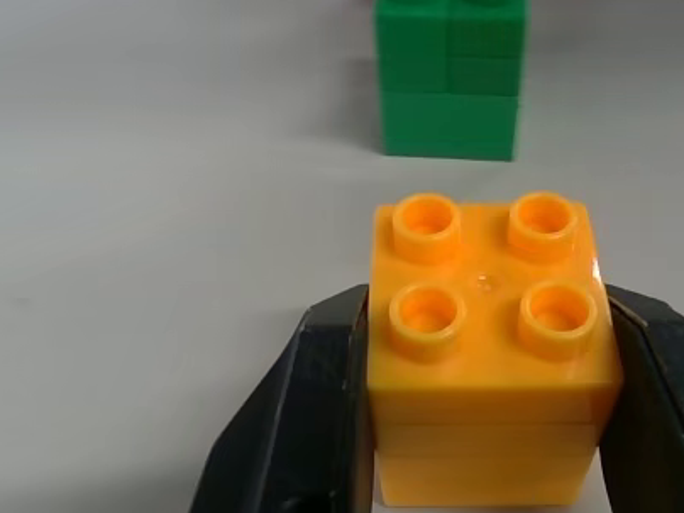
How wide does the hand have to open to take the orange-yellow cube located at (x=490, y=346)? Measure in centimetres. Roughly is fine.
3 cm
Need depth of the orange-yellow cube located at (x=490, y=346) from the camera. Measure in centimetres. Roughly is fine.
8 cm
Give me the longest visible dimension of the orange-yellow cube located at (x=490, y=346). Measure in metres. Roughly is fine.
0.04 m
